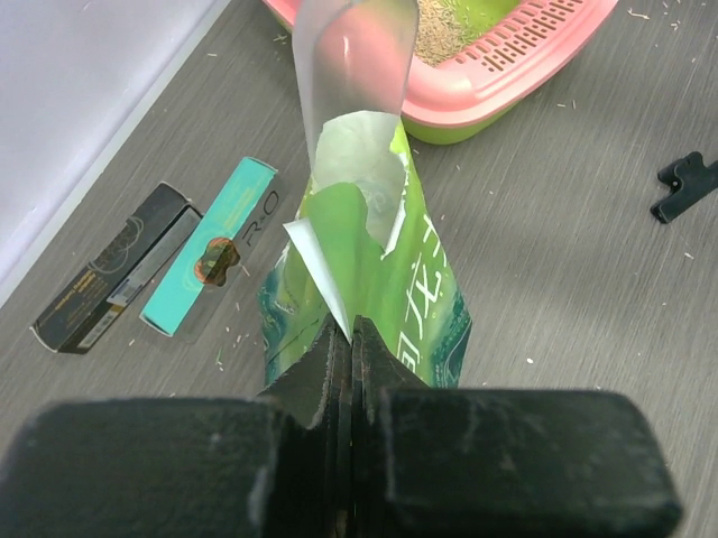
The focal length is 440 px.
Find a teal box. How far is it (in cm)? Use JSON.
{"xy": [185, 299], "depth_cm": 40.4}
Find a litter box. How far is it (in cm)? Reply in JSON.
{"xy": [460, 95], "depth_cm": 38.3}
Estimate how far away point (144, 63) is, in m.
0.546
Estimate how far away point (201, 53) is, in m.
0.551
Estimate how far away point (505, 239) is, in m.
0.440
